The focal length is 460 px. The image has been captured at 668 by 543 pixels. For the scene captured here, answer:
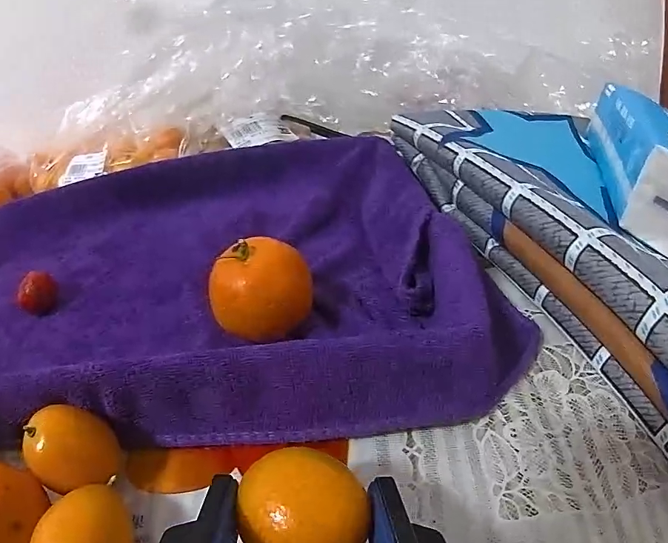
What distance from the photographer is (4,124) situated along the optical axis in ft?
1.381

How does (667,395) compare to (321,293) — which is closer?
(667,395)

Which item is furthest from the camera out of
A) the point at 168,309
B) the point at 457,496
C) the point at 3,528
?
the point at 168,309

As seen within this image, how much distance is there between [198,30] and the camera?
39.2 cm

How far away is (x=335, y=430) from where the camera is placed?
144mm

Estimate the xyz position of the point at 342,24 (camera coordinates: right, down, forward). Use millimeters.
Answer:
(12, -238, 389)

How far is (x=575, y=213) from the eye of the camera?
0.183 metres

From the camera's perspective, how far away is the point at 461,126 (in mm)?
279

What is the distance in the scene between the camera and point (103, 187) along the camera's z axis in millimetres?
302

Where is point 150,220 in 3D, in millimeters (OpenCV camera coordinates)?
(-124, -39, 297)

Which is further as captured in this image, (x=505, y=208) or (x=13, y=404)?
(x=505, y=208)

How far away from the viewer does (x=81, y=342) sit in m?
0.195

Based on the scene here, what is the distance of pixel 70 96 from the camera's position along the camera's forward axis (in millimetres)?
414

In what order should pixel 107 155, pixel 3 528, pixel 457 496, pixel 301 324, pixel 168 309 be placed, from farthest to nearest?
pixel 107 155 → pixel 168 309 → pixel 301 324 → pixel 457 496 → pixel 3 528

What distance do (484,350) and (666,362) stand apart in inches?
2.81

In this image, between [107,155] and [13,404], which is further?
[107,155]

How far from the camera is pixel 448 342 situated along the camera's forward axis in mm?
139

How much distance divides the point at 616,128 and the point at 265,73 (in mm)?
287

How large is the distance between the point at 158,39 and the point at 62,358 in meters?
0.350

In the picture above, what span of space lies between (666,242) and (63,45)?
55.0cm

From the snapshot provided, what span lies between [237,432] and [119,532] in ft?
0.173

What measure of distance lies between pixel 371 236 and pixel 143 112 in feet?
0.947

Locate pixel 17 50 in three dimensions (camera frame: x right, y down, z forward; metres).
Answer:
(-0.338, -0.276, 0.380)
